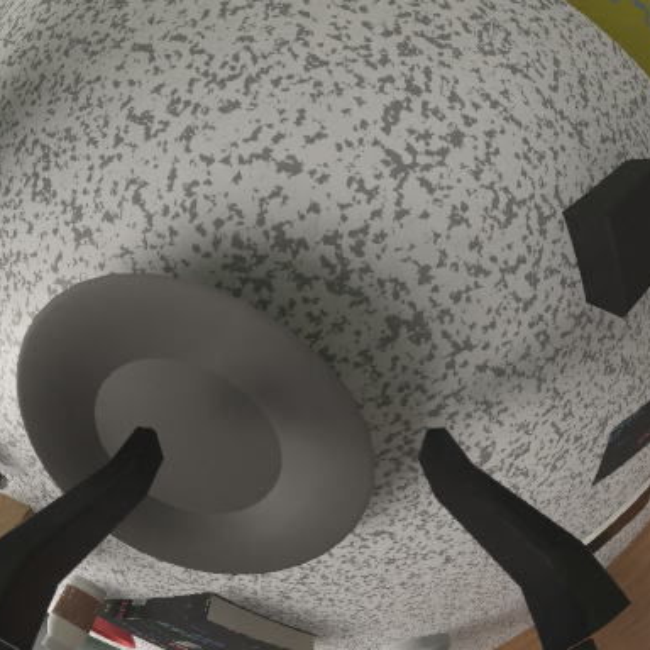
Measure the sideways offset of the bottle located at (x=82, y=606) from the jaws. 19.4cm left
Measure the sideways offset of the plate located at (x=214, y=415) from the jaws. 2.8cm left
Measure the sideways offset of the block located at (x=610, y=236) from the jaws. 10.2cm right
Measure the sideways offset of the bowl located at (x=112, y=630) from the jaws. 22.3cm left
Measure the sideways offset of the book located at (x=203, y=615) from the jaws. 5.7cm left
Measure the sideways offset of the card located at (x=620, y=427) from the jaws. 20.3cm right
